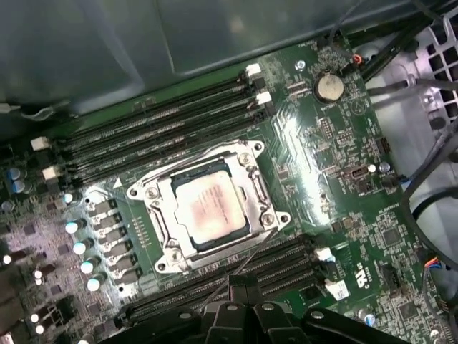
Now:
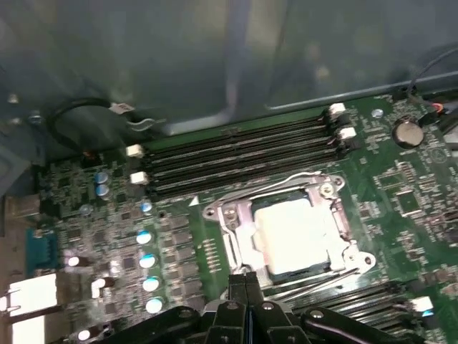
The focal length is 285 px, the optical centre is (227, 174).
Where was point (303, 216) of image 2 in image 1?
[223, 186]
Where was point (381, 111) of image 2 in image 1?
[303, 63]
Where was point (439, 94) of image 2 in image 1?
[370, 32]
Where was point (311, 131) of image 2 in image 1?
[229, 95]
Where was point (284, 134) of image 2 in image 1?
[201, 101]
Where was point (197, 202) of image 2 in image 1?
[120, 183]
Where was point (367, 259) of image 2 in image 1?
[283, 217]
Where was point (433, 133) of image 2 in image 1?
[355, 83]
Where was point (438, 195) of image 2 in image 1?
[353, 148]
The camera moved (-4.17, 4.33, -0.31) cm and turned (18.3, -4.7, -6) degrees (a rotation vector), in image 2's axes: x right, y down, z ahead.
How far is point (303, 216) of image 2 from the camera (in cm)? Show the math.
Match in image 1: (223, 186)
Lens distortion: small
Without the rotation = (223, 186) rotated by (-18.3, 4.7, 6) degrees = (241, 283)
Shift in y = 283 - 216 = 67 px
Pixels from centre = 283 - 174 = 109 px
Depth = (focal length * move down - pixels from centre * move ahead) / shift = (285 * 4.33 - 109 * (-0.31)) / 67 = (1234.05 - (-33.79)) / 67 = 1267.84 / 67 = 18.9 cm
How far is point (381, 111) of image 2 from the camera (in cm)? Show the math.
Match in image 1: (303, 63)
Lens distortion: small
Without the rotation = (303, 63) rotated by (-18.3, 4.7, 6) degrees = (329, 167)
Shift in y = 167 - 111 = 56 px
Pixels from centre = 167 - 174 = -7 px
Depth = (focal length * move down - pixels from centre * move ahead) / shift = (285 * 4.33 - (-7) * (-0.31)) / 56 = (1234.05 - 2.17) / 56 = 1231.88 / 56 = 22.0 cm
